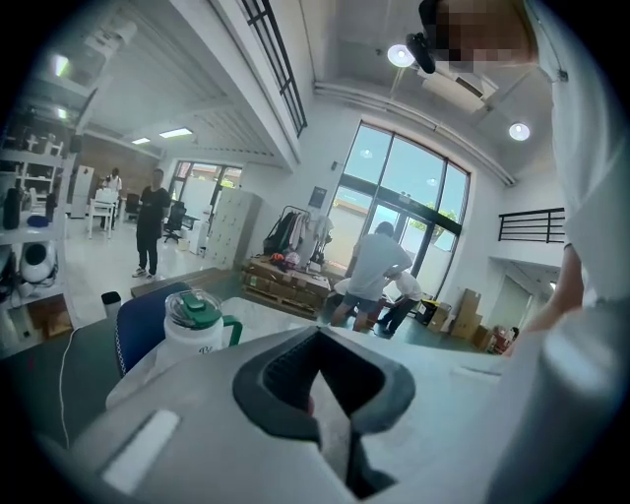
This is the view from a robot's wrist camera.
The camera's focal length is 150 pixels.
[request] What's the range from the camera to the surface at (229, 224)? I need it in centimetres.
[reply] approx. 292.6 cm
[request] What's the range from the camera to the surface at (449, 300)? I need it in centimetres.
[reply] approx. 289.6 cm
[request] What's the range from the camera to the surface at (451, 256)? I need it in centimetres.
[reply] approx. 306.9 cm
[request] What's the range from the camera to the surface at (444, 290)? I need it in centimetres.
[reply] approx. 299.8 cm
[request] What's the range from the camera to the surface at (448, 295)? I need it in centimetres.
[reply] approx. 289.3 cm
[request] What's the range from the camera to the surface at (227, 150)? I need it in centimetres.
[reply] approx. 316.8 cm
